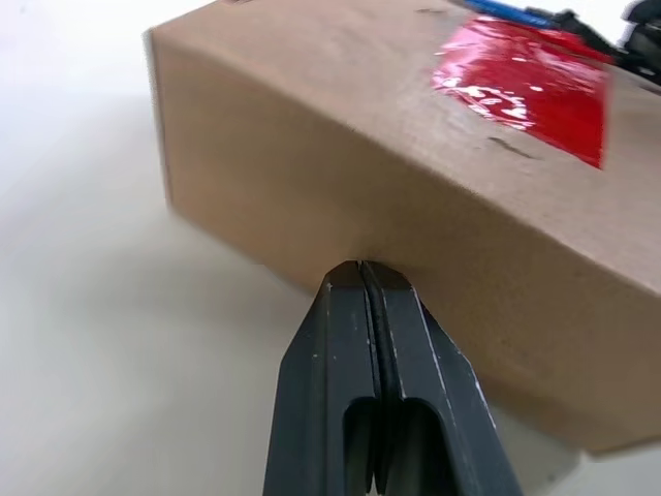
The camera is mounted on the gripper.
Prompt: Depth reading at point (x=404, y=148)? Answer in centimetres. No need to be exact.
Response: 8

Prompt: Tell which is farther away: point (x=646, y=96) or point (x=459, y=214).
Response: point (x=646, y=96)

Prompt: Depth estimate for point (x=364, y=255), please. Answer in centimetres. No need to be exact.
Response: 9

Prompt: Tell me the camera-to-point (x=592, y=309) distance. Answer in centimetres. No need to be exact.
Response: 8

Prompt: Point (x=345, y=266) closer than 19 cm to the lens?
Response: yes

